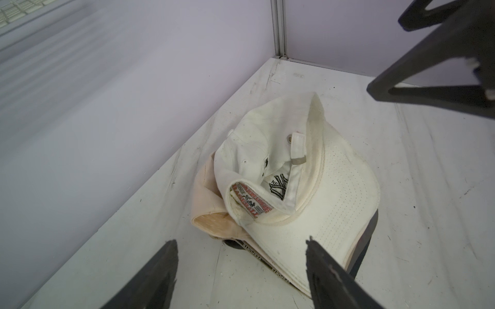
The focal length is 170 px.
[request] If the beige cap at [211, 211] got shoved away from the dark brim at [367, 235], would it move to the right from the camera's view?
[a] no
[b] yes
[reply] [a]
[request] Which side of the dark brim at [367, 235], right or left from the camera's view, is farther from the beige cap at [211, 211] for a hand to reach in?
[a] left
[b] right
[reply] [b]
